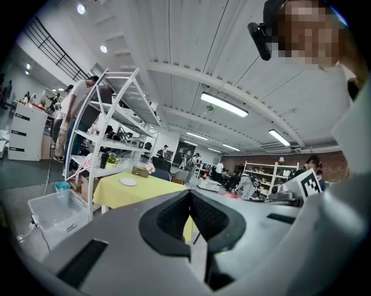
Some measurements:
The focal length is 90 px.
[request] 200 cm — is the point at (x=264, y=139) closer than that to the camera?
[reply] no
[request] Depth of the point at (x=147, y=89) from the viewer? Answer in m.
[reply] Close to 2.049 m.
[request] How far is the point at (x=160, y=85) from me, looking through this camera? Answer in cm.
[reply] Roughly 217.5 cm.
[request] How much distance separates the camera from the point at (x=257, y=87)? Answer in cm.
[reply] Looks like 128.1 cm.
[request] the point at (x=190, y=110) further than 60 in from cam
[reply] yes
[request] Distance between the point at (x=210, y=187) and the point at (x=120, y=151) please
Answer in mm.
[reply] The distance is about 3819 mm.
